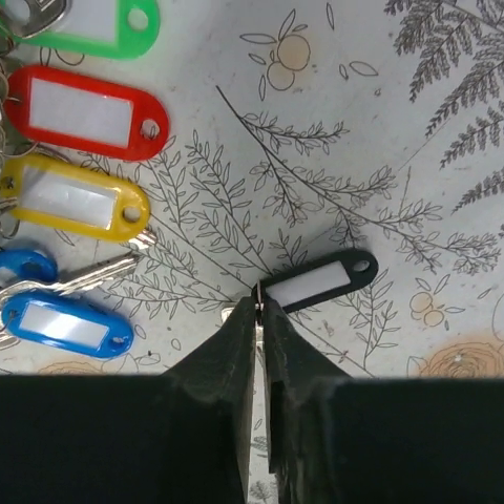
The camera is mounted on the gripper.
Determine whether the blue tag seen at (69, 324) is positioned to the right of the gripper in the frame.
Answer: nope
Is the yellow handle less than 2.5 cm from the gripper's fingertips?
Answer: nope
